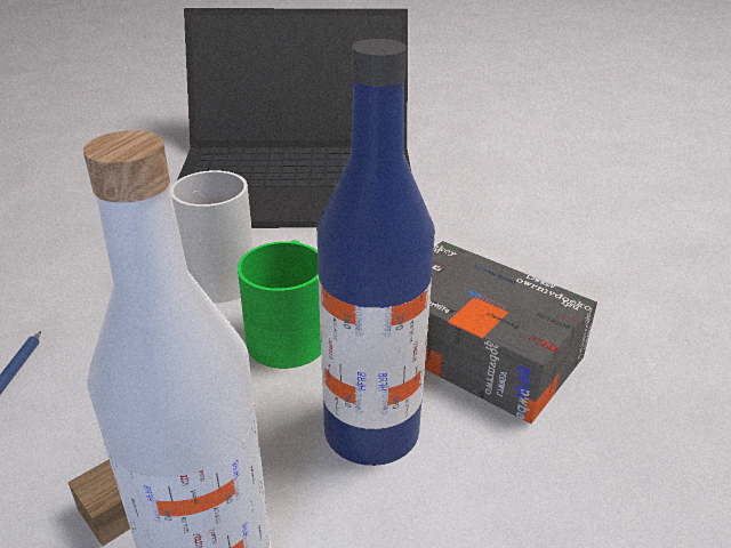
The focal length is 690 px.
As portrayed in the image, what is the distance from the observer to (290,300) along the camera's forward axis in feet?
1.842

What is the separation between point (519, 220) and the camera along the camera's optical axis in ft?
2.678

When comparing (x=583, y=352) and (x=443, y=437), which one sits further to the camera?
(x=583, y=352)

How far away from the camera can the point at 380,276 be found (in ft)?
1.368

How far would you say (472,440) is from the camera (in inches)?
21.16

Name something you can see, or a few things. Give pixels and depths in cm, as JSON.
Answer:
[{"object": "bottle", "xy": [375, 273], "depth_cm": 41.5}, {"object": "mug", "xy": [214, 230], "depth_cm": 63.2}]

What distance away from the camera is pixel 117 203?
0.266m

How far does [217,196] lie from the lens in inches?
27.11

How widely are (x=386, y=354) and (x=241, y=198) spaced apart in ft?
0.838

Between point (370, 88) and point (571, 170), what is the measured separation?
619mm

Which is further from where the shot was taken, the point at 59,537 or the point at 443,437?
the point at 443,437

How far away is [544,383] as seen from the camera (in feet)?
1.756

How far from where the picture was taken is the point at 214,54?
93.0 cm

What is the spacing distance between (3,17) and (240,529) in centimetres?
155.2

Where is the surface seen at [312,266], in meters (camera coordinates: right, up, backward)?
(-0.048, 0.007, -0.615)

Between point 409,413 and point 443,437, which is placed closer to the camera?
point 409,413

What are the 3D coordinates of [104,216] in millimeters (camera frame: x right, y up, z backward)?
(-104, 23, -272)

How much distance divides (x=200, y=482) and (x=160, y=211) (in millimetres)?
137
